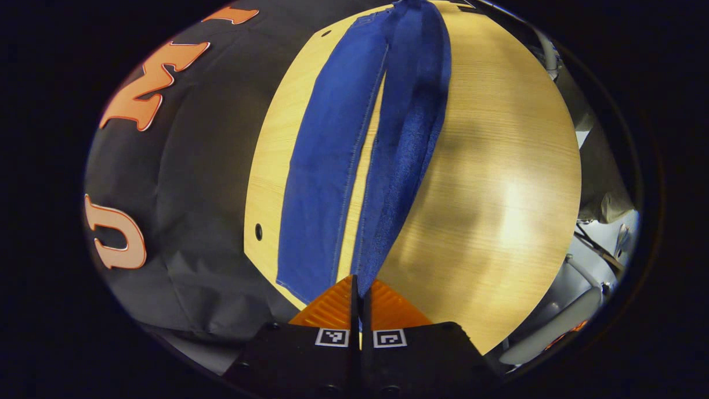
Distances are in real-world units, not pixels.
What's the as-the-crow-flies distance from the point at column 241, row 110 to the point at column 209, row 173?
28.3cm.
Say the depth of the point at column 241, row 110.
51.2cm.
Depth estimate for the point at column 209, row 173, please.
49.2cm.
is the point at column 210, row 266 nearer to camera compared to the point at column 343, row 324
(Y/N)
N.
